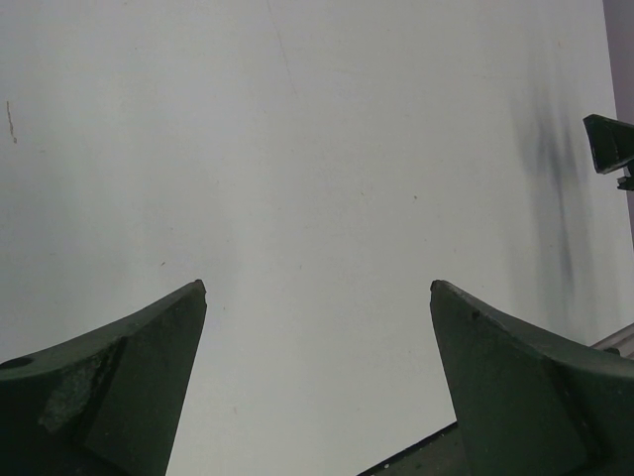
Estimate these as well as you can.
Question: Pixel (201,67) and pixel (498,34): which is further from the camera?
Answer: pixel (498,34)

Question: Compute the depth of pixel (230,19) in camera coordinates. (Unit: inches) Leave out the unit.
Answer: 12.2

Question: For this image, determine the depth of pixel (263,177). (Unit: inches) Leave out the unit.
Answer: 12.5

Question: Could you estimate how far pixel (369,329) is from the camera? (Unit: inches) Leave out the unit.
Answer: 14.5

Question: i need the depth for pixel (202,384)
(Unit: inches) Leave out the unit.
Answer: 11.2

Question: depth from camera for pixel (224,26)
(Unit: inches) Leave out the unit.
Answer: 12.1

